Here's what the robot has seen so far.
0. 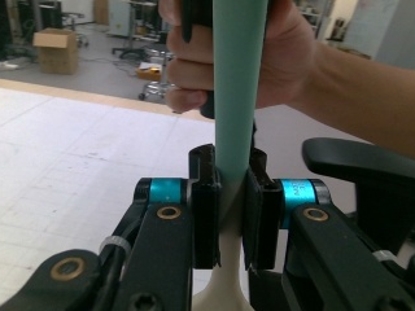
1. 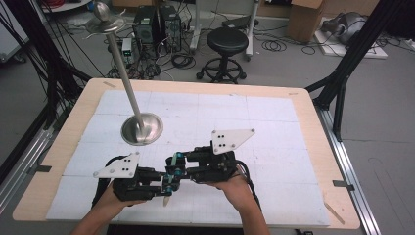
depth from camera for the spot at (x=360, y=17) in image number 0 368.1 cm
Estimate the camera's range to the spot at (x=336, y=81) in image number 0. 22.4 cm
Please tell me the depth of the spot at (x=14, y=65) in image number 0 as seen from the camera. 275.6 cm
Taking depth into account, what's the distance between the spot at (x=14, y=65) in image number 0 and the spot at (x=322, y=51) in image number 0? 336.2 cm
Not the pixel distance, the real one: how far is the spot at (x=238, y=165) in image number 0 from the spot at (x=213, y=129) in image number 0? 43.3 cm
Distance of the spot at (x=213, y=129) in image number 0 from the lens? 52.0 cm
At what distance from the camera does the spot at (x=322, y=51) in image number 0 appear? 21.4 cm
